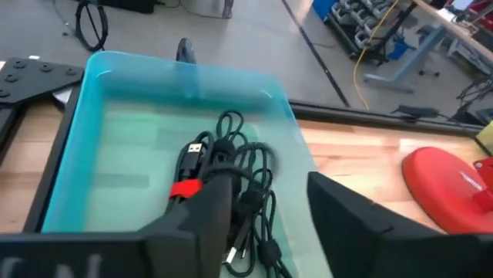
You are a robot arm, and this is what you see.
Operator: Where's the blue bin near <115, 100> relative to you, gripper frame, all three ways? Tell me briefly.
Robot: It's 151 millimetres left, 6 millimetres up and 164 millimetres forward.
